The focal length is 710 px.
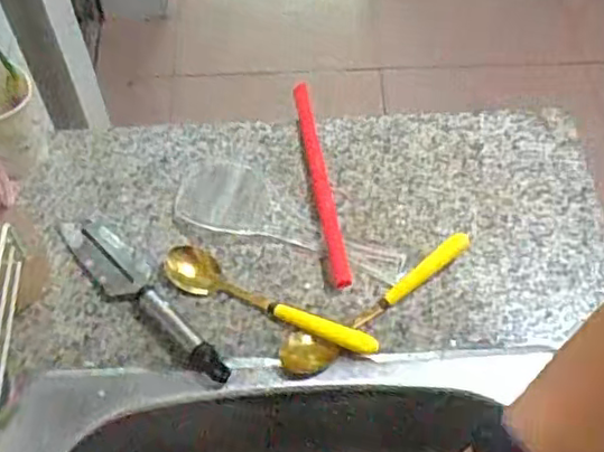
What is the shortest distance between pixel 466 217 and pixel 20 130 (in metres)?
0.370

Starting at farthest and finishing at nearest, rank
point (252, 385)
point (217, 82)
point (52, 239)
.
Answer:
point (217, 82) → point (52, 239) → point (252, 385)

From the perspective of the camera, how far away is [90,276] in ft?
1.836

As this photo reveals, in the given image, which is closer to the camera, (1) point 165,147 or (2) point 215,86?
(1) point 165,147

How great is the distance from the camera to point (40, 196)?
0.591 m

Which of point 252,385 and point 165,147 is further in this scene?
point 165,147

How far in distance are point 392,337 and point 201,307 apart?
0.147 meters

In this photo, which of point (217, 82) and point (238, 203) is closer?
point (238, 203)

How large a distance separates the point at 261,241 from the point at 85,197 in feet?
0.510

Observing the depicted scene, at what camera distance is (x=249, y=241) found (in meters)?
0.575

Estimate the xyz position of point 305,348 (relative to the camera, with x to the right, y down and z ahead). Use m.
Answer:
(0.002, 0.088, 0.514)

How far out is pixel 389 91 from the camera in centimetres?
135.6

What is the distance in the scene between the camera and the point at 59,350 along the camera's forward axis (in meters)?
0.528

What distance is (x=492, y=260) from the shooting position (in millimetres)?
570

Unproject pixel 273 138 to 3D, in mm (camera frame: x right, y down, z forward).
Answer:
(-25, -78, 631)

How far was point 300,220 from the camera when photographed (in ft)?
1.923

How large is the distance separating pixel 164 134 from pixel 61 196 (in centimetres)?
10.4

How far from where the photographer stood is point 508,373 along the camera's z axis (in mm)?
525

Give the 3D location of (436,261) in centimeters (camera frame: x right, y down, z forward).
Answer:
(10.6, 2.8, 56.3)

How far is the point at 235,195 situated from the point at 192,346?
0.144 meters

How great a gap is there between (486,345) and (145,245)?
0.911 feet

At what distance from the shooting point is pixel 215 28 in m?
1.519

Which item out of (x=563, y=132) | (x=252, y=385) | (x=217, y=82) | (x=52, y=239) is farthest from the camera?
(x=217, y=82)
